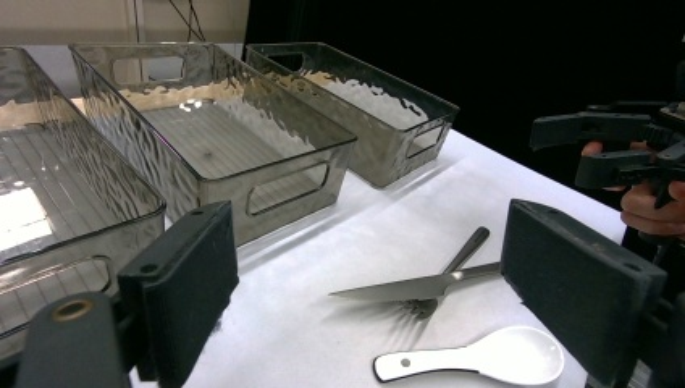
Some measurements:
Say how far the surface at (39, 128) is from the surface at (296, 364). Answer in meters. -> The distance of the surface at (39, 128) from the surface at (296, 364) is about 0.341 m.
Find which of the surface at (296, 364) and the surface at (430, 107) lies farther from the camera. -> In this photo, of the surface at (296, 364) and the surface at (430, 107), the more distant one is the surface at (430, 107).
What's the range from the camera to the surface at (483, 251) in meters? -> The depth of the surface at (483, 251) is 0.356 m.
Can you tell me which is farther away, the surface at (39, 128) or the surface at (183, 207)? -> In this photo, of the surface at (39, 128) and the surface at (183, 207), the more distant one is the surface at (39, 128).
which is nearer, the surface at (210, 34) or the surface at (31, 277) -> For the surface at (210, 34) versus the surface at (31, 277), closer to the camera is the surface at (31, 277).
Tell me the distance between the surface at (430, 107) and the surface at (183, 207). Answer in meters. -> The distance separating the surface at (430, 107) and the surface at (183, 207) is roughly 0.352 m.
